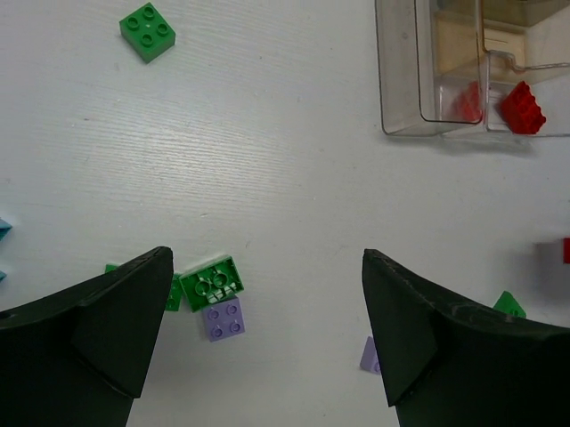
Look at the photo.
Question: The red lego at (523,116): how long in m? Roughly is fine. Format: JSON
Answer: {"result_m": 0.06}

Question: How wide is the lilac brick at (223,316), so I know how far to open the claw in m? Roughly is fine. Format: JSON
Answer: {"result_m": 0.03}

Question: How far into the scene is the red lego at (523,116), counting from the camera in m? Roughly is fine. Format: JSON
Answer: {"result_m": 0.42}

